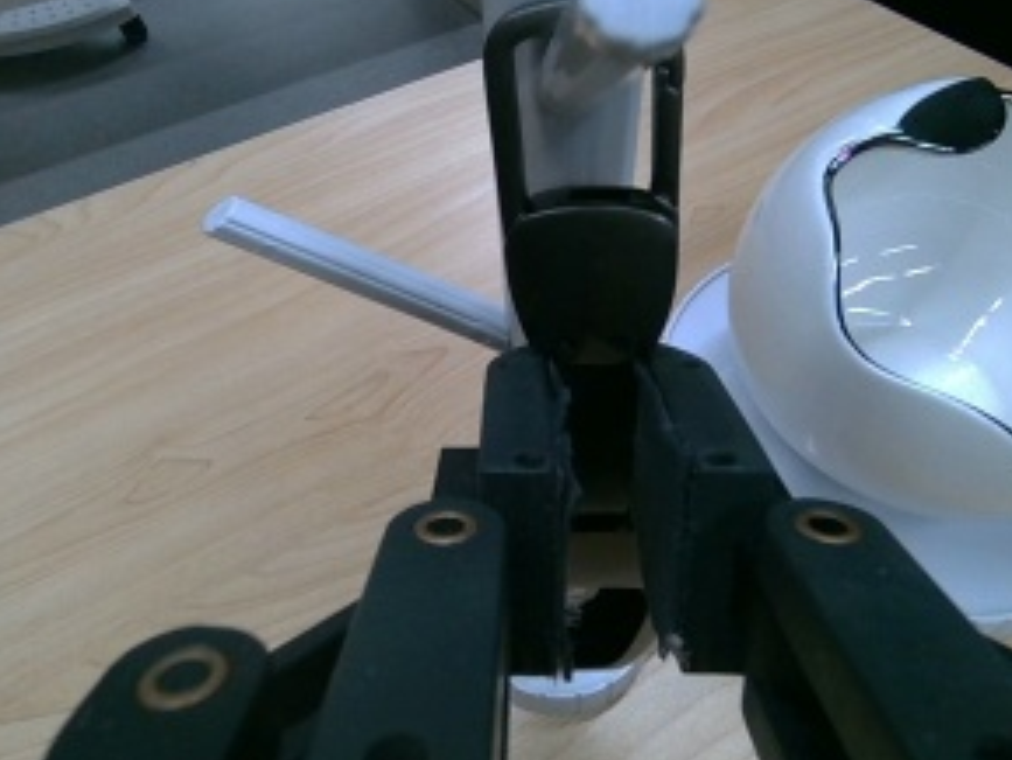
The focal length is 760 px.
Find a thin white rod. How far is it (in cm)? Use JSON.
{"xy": [351, 267], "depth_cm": 11.7}
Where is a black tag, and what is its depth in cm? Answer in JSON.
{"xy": [590, 267], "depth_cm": 10.6}
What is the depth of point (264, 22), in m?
1.70
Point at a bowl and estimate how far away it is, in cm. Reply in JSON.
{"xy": [999, 295], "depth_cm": 26.7}
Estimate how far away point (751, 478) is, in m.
0.08
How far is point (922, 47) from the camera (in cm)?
45.8
